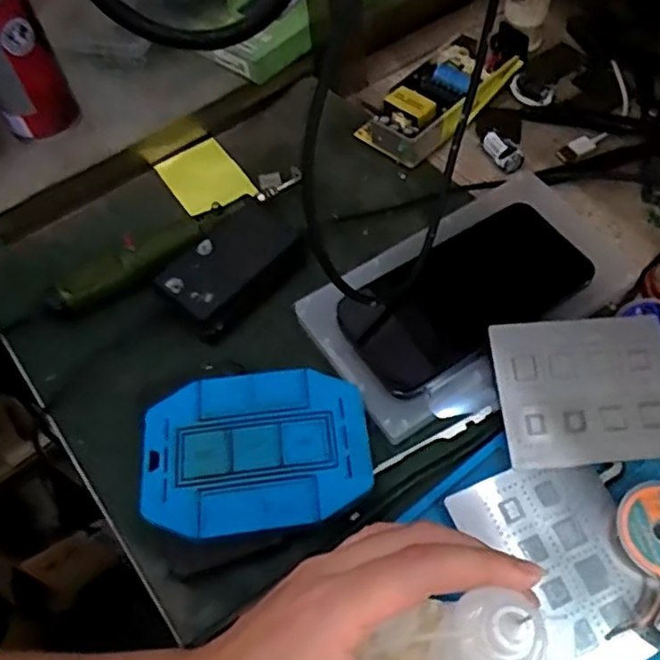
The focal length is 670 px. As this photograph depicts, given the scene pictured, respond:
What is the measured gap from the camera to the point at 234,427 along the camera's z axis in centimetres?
35.4

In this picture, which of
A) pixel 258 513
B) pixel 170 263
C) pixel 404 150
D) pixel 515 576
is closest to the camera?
pixel 515 576

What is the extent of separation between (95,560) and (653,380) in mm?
836

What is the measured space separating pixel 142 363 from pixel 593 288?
26.9cm

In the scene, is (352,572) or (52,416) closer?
(352,572)

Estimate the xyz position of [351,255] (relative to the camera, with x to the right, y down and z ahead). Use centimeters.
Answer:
(1.4, -4.8, 42.7)

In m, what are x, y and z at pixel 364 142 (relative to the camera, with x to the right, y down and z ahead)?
(0.025, -0.136, 0.479)

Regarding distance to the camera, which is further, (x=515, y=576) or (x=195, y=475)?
(x=195, y=475)

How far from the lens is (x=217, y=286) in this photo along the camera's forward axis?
398 mm

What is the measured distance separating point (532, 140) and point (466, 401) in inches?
8.79

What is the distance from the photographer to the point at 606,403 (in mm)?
355

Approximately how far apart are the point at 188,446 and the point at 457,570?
0.162 m

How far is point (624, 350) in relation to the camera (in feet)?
1.201

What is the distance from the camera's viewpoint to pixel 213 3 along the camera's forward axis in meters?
0.497

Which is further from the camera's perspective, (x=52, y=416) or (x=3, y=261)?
(x=3, y=261)

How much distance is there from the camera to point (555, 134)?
481mm

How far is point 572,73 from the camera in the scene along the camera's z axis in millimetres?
512

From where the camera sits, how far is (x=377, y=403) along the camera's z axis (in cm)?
36.2

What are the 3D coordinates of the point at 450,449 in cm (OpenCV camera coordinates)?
(6.5, 6.4, 35.9)

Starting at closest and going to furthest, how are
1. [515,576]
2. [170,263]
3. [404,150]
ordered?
[515,576]
[170,263]
[404,150]

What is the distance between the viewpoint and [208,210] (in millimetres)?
442

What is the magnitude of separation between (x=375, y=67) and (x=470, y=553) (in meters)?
0.412

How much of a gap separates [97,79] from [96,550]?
26.54 inches
